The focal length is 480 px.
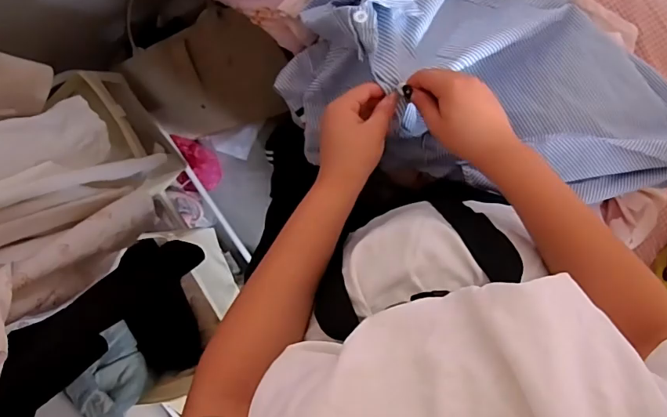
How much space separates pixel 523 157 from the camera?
0.371 metres

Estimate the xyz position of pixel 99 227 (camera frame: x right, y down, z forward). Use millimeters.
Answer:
(-278, 12, 524)

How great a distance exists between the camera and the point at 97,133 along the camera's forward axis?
59.5cm

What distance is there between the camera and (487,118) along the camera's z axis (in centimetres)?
37.9

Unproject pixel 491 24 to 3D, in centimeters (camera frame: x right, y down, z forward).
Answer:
(16.6, -20.9, 48.4)

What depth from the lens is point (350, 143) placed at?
16.28 inches

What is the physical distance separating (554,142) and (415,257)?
262mm

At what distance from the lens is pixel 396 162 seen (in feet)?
2.265

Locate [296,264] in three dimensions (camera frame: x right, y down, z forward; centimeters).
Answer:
(-2.8, 4.3, 37.2)

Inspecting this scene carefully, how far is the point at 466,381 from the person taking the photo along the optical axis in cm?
19.4

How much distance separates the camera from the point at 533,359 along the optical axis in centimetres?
18.0

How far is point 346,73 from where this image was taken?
1.777ft

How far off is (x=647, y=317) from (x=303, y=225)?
0.279 meters

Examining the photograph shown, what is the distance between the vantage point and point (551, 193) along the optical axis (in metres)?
0.359
